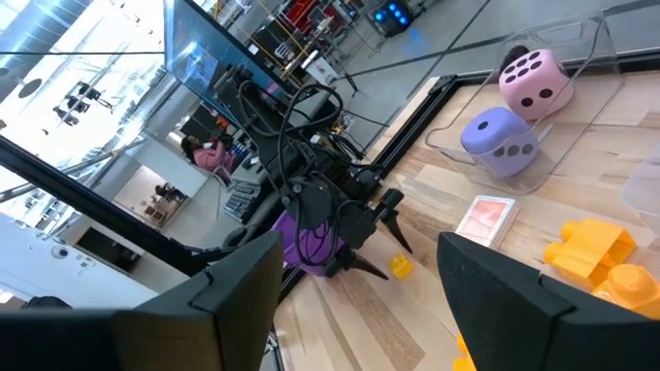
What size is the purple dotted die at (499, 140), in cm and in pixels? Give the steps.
Actual size ≈ 10.3 cm
Edge pixels: (476, 117), (525, 166)
Size in pixels = √((525 − 476)² + (166 − 117)²) = 69 px
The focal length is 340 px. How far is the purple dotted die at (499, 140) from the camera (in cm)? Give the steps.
Distance = focal length × actual size ÷ size in pixels = 340 × 10.3 ÷ 69 = 50.8 cm
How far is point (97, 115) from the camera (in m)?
4.773
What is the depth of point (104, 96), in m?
4.756
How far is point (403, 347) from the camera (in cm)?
46.9
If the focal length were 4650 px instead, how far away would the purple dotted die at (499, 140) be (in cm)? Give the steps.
Distance = focal length × actual size ÷ size in pixels = 4650 × 10.3 ÷ 69 = 694.1 cm
